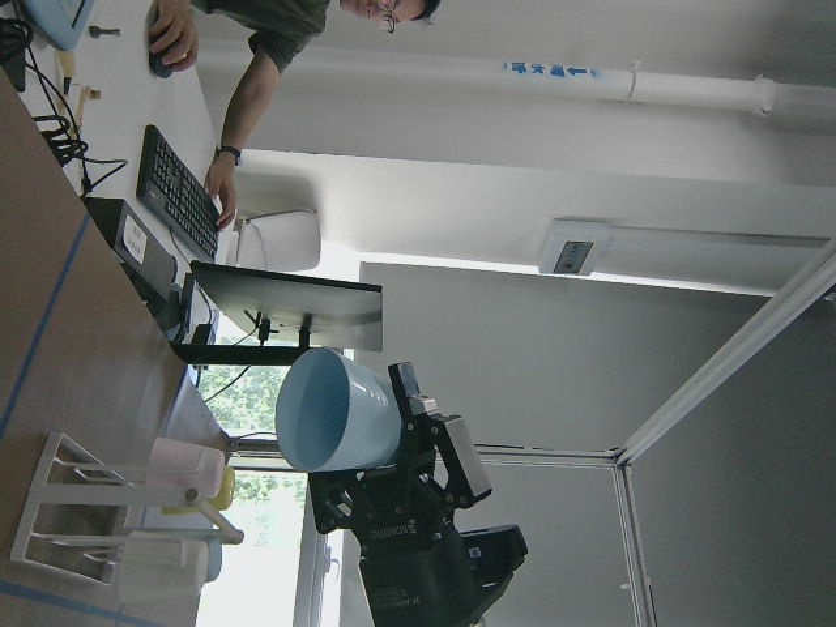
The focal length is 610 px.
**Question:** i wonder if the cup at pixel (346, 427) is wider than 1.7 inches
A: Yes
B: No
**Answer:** A

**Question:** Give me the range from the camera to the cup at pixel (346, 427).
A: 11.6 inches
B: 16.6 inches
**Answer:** B

